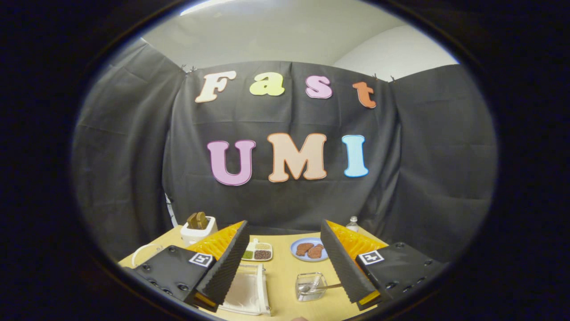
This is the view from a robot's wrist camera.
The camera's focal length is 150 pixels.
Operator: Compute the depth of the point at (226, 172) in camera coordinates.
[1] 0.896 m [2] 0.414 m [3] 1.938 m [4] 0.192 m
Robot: 1
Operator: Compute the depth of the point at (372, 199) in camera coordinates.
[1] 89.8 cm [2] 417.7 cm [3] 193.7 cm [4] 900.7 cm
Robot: 1
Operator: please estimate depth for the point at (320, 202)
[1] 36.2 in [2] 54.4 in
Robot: 1
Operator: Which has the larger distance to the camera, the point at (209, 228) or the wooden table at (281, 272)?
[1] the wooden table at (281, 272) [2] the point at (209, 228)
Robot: 2
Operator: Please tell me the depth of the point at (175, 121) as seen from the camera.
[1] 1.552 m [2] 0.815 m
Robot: 2
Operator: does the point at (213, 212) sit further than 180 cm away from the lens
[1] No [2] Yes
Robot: 1
